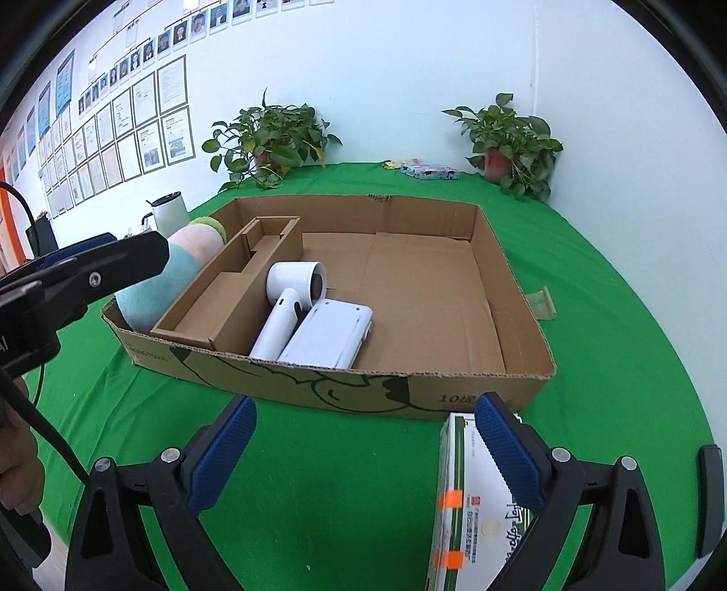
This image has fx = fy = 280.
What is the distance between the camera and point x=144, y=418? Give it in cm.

20.9 cm

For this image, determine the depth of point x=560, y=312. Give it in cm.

33.4 cm

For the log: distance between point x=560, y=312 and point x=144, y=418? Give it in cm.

54.0 cm

